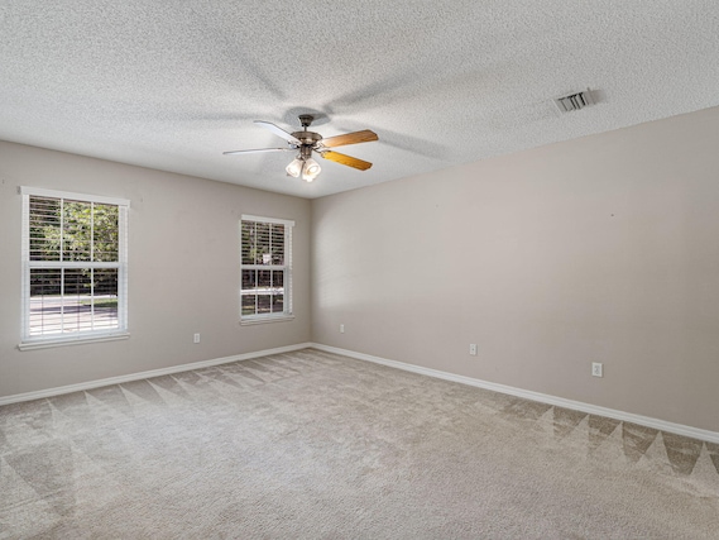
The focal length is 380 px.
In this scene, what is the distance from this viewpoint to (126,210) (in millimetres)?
4380

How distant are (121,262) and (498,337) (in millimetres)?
4347

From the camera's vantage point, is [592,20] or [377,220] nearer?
[592,20]

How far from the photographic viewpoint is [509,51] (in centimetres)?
222

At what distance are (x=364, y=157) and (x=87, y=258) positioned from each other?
3.23 m

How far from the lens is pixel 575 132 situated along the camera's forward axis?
11.6ft

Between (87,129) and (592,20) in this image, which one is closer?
(592,20)

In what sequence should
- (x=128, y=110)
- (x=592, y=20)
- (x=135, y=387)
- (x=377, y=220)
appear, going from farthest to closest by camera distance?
(x=377, y=220) → (x=135, y=387) → (x=128, y=110) → (x=592, y=20)

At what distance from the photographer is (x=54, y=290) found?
3890 mm

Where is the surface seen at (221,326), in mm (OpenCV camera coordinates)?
(-1917, 790, 5247)

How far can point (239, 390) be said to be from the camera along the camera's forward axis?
407cm

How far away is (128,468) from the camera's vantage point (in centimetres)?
243

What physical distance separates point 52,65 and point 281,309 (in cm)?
435

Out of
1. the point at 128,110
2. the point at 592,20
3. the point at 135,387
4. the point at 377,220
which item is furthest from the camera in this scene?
the point at 377,220

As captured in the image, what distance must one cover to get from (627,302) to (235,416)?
11.6ft

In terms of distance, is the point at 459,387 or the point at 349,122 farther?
the point at 459,387

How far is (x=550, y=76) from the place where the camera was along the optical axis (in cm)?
252

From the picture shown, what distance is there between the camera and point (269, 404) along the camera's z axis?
12.0 feet

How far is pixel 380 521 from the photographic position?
1.99 m

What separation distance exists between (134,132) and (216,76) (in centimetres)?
146

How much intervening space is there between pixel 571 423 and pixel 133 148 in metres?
4.84

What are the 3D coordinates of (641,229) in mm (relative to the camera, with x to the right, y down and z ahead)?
(2369, -340, 3343)

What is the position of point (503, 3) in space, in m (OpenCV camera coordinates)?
(0.67, -1.24, 1.82)
